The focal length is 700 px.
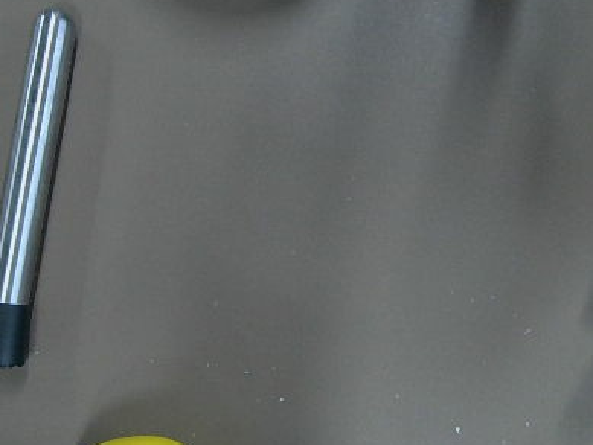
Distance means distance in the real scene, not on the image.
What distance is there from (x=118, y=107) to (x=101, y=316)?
0.405 feet

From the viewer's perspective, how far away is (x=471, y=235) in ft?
1.291

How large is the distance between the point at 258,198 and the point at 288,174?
2.2 cm

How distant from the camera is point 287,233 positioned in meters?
0.401

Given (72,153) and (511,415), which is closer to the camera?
(511,415)

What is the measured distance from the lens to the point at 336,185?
0.401 metres

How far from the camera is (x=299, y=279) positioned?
398 millimetres

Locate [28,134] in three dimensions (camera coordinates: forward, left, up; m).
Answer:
(0.395, 0.153, 0.050)

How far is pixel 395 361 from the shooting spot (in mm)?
391

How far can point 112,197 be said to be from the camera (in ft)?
1.344

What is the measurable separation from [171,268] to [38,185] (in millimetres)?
89

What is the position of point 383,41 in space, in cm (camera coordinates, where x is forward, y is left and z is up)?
(40.6, -5.0, 10.3)

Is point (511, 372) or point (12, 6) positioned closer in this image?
point (511, 372)

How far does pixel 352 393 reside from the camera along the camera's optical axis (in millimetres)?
391

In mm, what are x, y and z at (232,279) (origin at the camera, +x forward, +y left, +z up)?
(401, 37, -33)

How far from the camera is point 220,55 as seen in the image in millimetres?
412

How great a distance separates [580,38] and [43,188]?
314 mm

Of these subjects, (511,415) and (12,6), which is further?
(12,6)

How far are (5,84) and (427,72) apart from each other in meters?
0.250

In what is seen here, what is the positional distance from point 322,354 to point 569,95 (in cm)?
19.9

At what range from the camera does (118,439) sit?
370 millimetres
